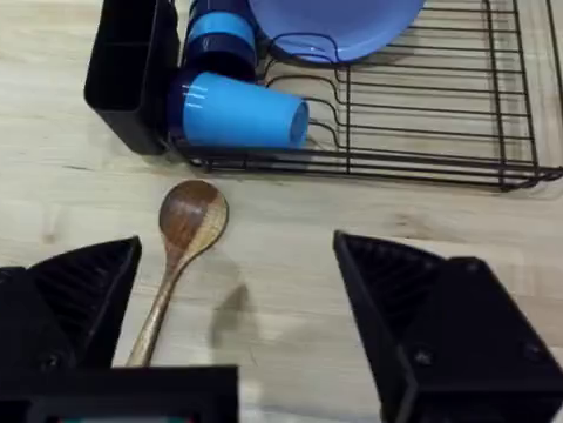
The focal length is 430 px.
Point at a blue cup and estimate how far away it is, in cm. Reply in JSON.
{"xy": [228, 113], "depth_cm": 38.7}
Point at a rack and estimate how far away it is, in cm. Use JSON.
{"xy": [446, 111], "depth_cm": 47.8}
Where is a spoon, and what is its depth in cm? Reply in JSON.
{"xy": [194, 213], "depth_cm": 44.7}
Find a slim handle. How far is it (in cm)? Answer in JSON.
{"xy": [144, 347], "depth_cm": 41.5}
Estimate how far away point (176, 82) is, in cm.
40.8
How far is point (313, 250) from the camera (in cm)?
44.3
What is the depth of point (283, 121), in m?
0.369
